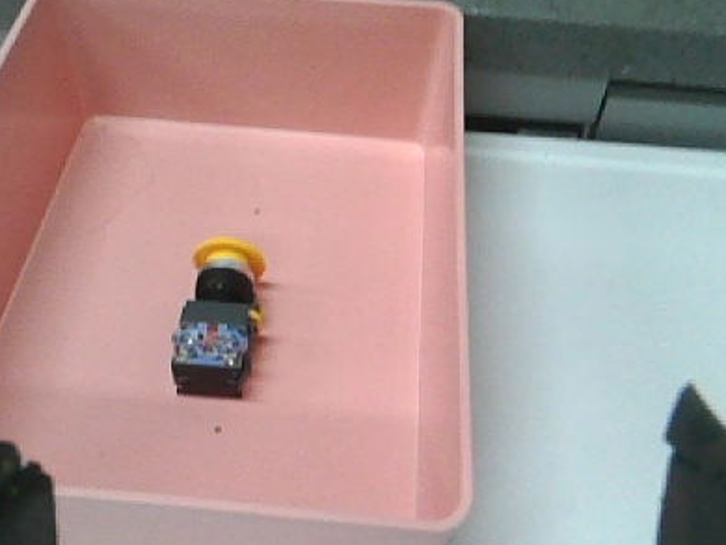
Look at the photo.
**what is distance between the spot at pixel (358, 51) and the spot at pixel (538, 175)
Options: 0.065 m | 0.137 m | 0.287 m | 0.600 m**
0.137 m

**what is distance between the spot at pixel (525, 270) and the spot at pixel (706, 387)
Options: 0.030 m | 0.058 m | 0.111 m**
0.111 m

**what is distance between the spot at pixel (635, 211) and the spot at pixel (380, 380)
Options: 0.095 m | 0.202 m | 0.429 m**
0.202 m

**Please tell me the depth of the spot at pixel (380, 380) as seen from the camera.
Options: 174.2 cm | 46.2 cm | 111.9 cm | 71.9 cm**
46.2 cm

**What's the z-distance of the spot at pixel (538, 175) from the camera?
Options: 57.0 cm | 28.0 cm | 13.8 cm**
57.0 cm

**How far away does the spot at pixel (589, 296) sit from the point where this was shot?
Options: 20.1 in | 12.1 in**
20.1 in

